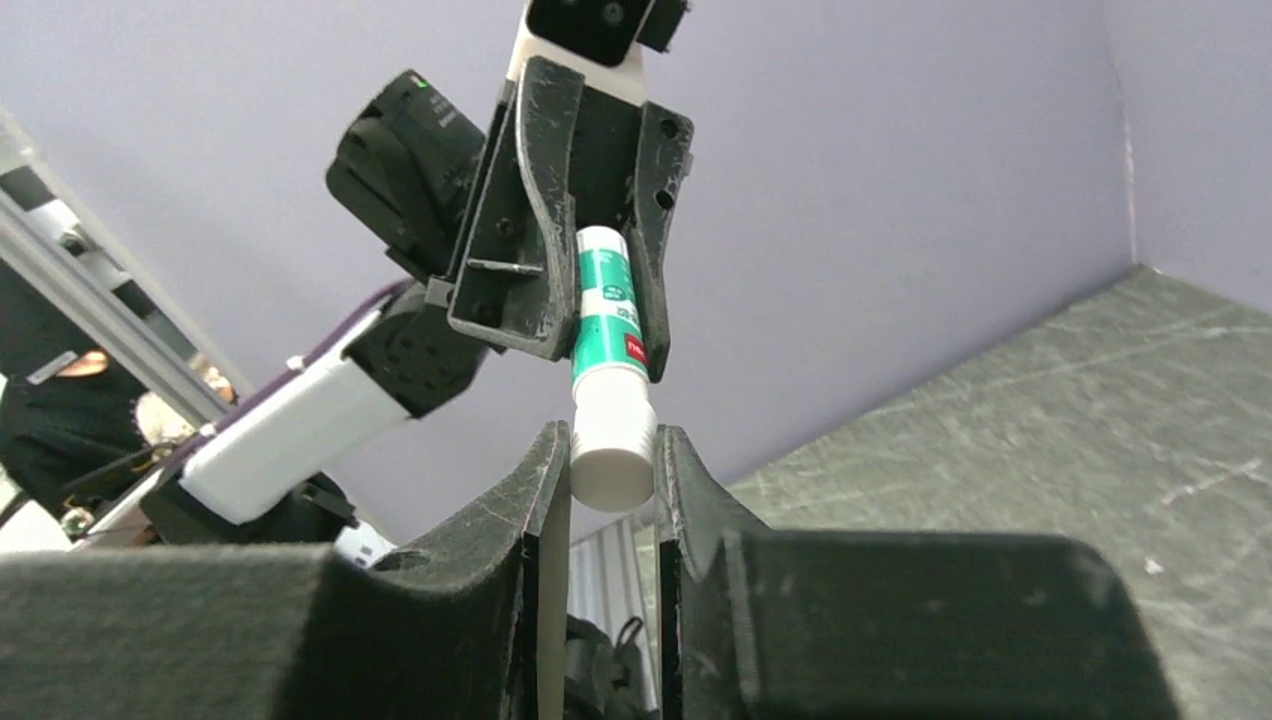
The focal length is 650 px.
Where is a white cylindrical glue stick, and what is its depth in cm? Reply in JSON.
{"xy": [608, 368], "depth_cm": 15.5}
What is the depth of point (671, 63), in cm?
63.5
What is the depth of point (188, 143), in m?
0.639
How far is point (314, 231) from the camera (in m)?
0.686
